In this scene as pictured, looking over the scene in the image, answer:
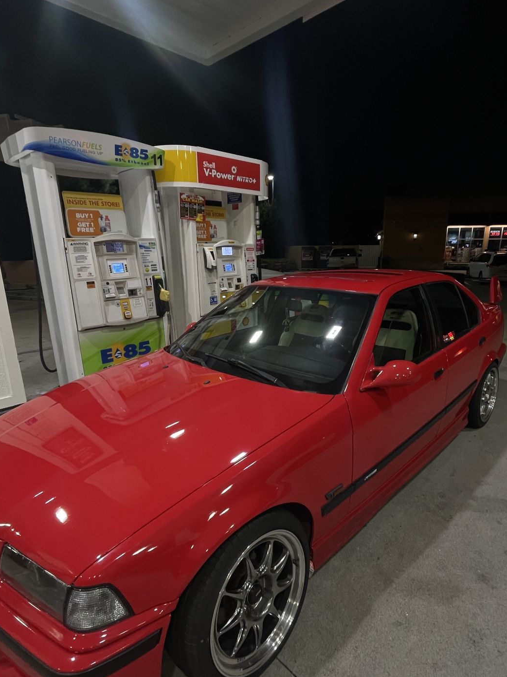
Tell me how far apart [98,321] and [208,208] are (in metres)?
2.42

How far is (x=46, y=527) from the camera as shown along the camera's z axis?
1.20 m

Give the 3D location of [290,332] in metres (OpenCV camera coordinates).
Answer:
(0.24, -0.03, 2.46)

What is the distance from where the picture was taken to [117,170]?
4330mm

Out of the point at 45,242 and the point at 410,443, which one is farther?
the point at 45,242

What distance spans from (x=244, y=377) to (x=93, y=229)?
313 cm

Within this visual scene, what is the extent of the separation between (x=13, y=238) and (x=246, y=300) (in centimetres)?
1731

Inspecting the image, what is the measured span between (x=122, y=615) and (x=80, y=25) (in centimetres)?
871

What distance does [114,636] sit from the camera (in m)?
1.06

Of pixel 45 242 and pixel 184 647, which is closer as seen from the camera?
pixel 184 647

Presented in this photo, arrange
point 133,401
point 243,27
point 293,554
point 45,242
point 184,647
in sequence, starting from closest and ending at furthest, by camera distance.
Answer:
point 184,647
point 293,554
point 133,401
point 45,242
point 243,27

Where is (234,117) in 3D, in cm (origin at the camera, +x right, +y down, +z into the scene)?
(-64, -785, 1399)

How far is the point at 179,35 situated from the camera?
24.5 feet

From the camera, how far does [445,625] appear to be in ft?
5.29

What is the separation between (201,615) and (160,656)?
0.53 ft

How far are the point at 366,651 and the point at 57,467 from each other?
1465mm

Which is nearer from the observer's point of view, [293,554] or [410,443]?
[293,554]

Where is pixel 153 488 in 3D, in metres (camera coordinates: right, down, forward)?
(-0.33, 0.50, 1.26)

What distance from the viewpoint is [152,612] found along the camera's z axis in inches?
44.3

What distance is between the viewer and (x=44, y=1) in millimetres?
6186

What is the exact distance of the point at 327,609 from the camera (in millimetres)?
1719

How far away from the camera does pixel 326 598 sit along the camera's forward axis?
178 cm

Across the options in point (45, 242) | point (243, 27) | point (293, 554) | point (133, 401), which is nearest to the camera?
point (293, 554)
